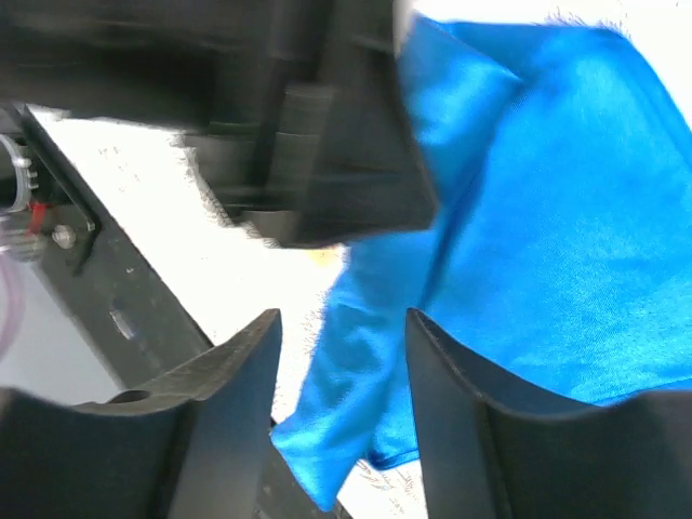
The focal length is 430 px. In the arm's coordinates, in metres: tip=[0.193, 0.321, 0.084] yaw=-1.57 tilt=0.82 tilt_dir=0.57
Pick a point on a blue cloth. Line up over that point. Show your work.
Blue cloth: at (551, 264)
Where the gripper would land: (398, 288)
Error right in the image ≈ 0.060 m
Error up in the image ≈ 0.013 m
Image right, in the arm's axes = (cos(yaw), sin(yaw)) = (cos(-1.57), sin(-1.57)) = (0.001, -1.000)
Image up, in the arm's axes = (-sin(yaw), cos(yaw)) = (1.000, 0.001)
Move = error right * image right + error up * image up = 0.060 * (0.001, -1.000) + 0.013 * (1.000, 0.001) = (0.013, -0.060) m
New position = tip + move = (0.193, 0.321) + (0.013, -0.060) = (0.206, 0.261) m
Length of the move = sqrt(0.013^2 + (-0.060)^2) = 0.061 m
Lined up before the move (within 0.02 m)? 0.061 >= 0.02, so no
